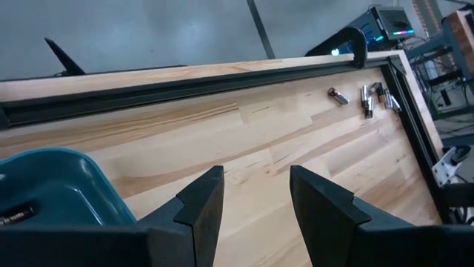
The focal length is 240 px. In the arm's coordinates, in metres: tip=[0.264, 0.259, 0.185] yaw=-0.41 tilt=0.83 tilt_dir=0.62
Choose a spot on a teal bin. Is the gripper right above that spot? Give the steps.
Teal bin: at (53, 181)
Spot straight below the gripper: (163, 201)
Error right in the image ≈ -0.104 m
Error up in the image ≈ 0.014 m
Image right, in the arm's axes = (cos(yaw), sin(yaw)) = (cos(-0.41), sin(-0.41)) = (0.917, -0.399)
Image up, in the arm's axes = (-sin(yaw), cos(yaw)) = (0.399, 0.917)
Move = error right · image right + error up · image up = -0.104 · (0.917, -0.399) + 0.014 · (0.399, 0.917) = (-0.090, 0.054) m
Goal = tip + move = (0.264, 0.259) + (-0.090, 0.054) = (0.174, 0.313) m
Length of the move = √((-0.090)² + 0.054²) = 0.105 m
Lined up (within 0.02 m)? 0.105 ≥ 0.02, so no
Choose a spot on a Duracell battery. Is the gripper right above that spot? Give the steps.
Duracell battery: at (333, 92)
Spot straight below the gripper: (163, 201)
Error right in the image ≈ 0.305 m
Error up in the image ≈ 0.219 m
Image right, in the arm's axes = (cos(yaw), sin(yaw)) = (cos(-0.41), sin(-0.41)) = (0.917, -0.399)
Image up, in the arm's axes = (-sin(yaw), cos(yaw)) = (0.399, 0.917)
Move = error right · image right + error up · image up = 0.305 · (0.917, -0.399) + 0.219 · (0.399, 0.917) = (0.367, 0.079) m
Goal = tip + move = (0.264, 0.259) + (0.367, 0.079) = (0.631, 0.338) m
Length of the move = √(0.367² + 0.079²) = 0.375 m
Lined up (within 0.02 m)? 0.375 ≥ 0.02, so no
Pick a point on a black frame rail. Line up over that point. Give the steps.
Black frame rail: at (38, 110)
Spot straight below the gripper: (163, 201)
Error right in the image ≈ -0.128 m
Error up in the image ≈ 0.076 m
Image right, in the arm's axes = (cos(yaw), sin(yaw)) = (cos(-0.41), sin(-0.41)) = (0.917, -0.399)
Image up, in the arm's axes = (-sin(yaw), cos(yaw)) = (0.399, 0.917)
Move = error right · image right + error up · image up = -0.128 · (0.917, -0.399) + 0.076 · (0.399, 0.917) = (-0.087, 0.121) m
Goal = tip + move = (0.264, 0.259) + (-0.087, 0.121) = (0.177, 0.380) m
Length of the move = √((-0.087)² + 0.121²) = 0.149 m
Lined up before moving (within 0.02 m)? 0.149 ≥ 0.02, so no
